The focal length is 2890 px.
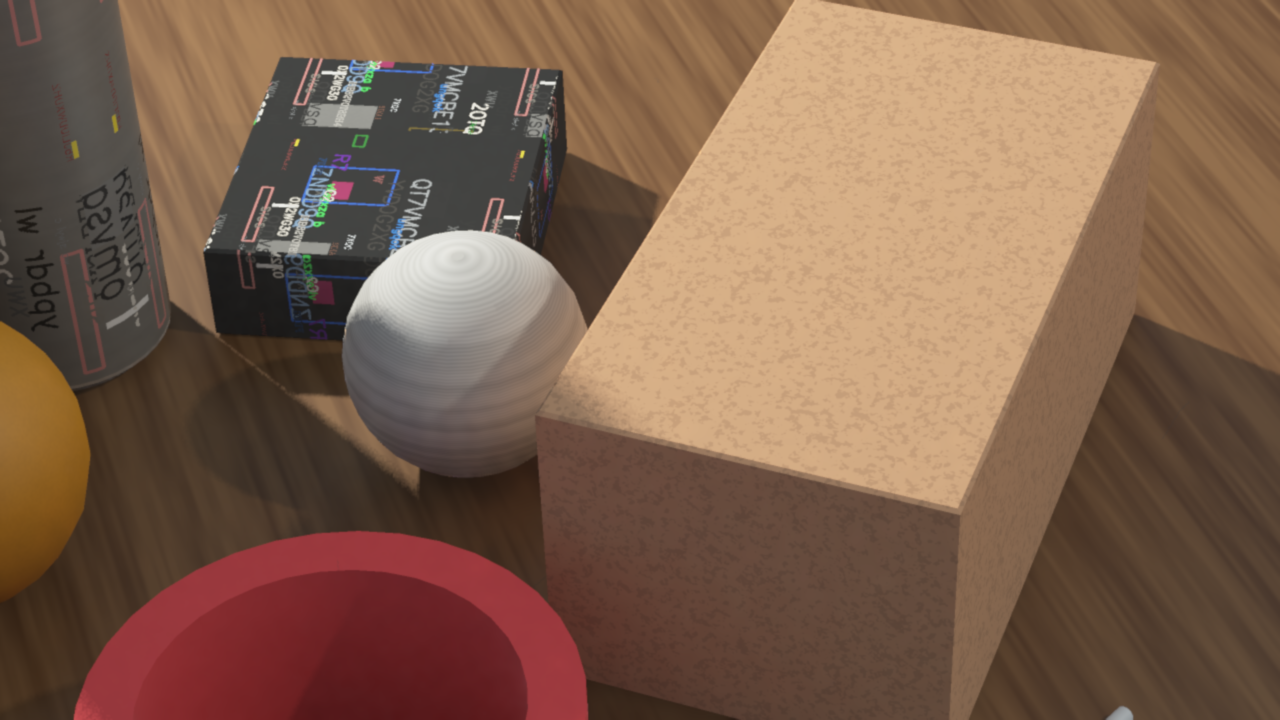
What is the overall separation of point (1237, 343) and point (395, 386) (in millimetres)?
209

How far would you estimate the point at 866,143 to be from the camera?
0.645 meters

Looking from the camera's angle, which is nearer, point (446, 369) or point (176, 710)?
point (176, 710)

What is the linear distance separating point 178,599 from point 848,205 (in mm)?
167

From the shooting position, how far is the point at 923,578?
56.7cm

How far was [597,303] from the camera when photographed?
0.724m

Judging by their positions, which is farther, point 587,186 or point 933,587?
point 587,186

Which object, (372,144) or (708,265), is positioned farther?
(372,144)

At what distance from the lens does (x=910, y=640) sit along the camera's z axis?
57.9 cm

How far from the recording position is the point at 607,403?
580mm

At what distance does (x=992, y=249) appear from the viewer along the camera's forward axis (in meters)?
0.614

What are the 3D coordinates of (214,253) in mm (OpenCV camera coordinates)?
(-103, -26, 702)

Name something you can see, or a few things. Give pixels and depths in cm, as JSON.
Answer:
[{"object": "box", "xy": [849, 372], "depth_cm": 58.5}]

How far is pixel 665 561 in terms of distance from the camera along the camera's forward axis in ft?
1.941

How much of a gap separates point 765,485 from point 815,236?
74 millimetres

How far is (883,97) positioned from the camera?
659mm

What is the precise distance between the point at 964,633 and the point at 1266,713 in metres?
0.074

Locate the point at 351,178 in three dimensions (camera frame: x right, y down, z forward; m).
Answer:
(-0.072, -0.045, 0.723)
